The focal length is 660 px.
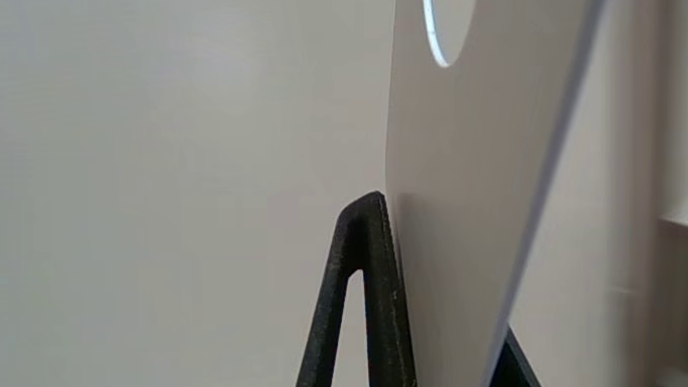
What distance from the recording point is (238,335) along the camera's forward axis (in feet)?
1.149

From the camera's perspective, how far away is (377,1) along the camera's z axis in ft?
1.356

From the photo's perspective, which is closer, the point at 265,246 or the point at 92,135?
the point at 92,135

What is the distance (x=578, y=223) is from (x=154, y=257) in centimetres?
60.5

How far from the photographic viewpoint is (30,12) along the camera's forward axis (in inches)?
9.75

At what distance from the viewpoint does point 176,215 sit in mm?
311

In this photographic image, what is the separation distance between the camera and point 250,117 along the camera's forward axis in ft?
1.121

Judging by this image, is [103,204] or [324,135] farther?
[324,135]

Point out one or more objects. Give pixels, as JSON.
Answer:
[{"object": "sign", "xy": [485, 176]}]

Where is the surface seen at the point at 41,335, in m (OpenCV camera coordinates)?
(-0.125, 0.059, 0.265)

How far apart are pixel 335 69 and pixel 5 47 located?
18.9 cm

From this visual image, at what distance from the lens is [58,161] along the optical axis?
0.857 ft

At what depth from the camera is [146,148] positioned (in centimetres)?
29.4

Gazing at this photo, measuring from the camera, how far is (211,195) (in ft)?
1.072

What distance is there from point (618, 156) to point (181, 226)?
66.4 centimetres

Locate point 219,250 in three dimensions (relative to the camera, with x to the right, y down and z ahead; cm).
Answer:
(-6.4, 2.9, 33.4)

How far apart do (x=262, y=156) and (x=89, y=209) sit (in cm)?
10.2
